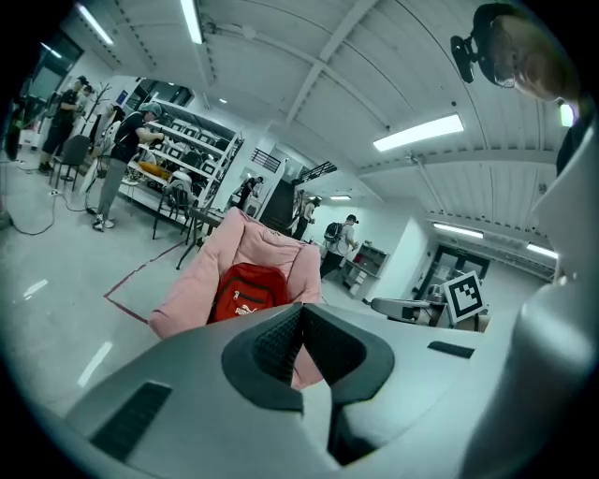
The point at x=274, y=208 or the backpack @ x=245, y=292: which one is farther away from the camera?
The point at x=274, y=208 is farther.

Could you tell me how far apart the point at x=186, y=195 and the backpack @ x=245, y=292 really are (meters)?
I get 1.88 metres.

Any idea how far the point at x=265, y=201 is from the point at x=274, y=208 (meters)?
0.70 metres or so.

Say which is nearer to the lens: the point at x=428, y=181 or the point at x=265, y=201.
The point at x=428, y=181 sits closer.

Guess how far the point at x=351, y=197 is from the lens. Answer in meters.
I'd estimate 4.87 metres.

